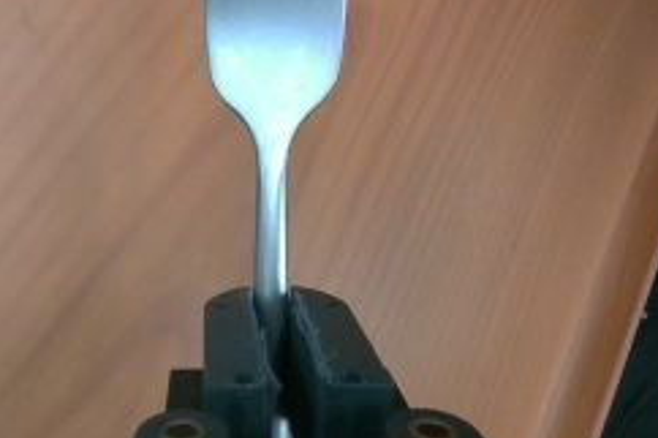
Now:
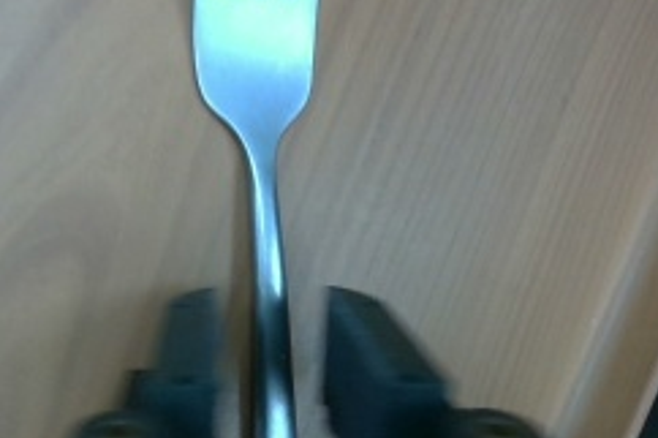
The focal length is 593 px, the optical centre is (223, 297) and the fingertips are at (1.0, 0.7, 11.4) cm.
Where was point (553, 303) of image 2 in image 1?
[512, 392]
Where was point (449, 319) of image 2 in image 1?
[438, 400]
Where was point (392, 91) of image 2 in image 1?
[395, 232]
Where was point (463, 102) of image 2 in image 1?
[444, 242]
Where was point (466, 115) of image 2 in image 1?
[446, 252]
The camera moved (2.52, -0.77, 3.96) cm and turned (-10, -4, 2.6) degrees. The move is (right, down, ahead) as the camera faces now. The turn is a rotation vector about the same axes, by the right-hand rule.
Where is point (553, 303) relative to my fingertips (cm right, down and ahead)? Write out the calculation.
Match in image 1: (512, 392)
Lens distortion: small
With the camera's turn undone = (512, 392) rotated by (10, 4, -2.6) degrees = (563, 275)
Shift in y = 275 - 303 = -28 px
Pixels from centre = 275 - 297 = -22 px
Depth = (focal length · move down - pixels from centre · move ahead) / shift = (593 · (-0.77) - (-22) · 3.96) / (-28) = (-456.61 - (-87.12)) / (-28) = -369.49 / (-28) = 13.2 cm
Right of the camera = (x - centre x) · depth / focal length = (553 - 223) · 13.2 / 593 = 7.3 cm
Down from the camera = (y - centre y) · depth / focal length = (303 - 297) · 13.2 / 593 = 0.1 cm
From the fingertips = (right, down, depth) - fingertips = (7.3, 0.1, 13.2) - (1.0, 0.7, 11.4) = (6.3, -0.6, 1.8) cm
Between the fingers? no
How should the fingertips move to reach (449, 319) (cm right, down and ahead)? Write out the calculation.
Match in image 1: (438, 400)
Lens distortion: small
With the camera's turn undone = (438, 400) rotated by (10, 4, -2.6) degrees = (485, 286)
Shift in x = 485 - 449 = 36 px
Pixels from centre = 485 - 223 = 262 px
Depth = (focal length · move right - pixels from centre · move ahead) / shift = (593 · 2.52 - 262 · 3.96) / 36 = (1494.36 - 1037.52) / 36 = 456.84 / 36 = 12.7 cm
Right of the camera = (x - centre x) · depth / focal length = (449 - 223) · 12.7 / 593 = 4.8 cm
Down from the camera = (y - centre y) · depth / focal length = (319 - 297) · 12.7 / 593 = 0.5 cm
From the fingertips = (right, down, depth) - fingertips = (4.8, 0.5, 12.7) - (1.0, 0.7, 11.4) = (3.8, -0.2, 1.3) cm
Between the fingers? maybe
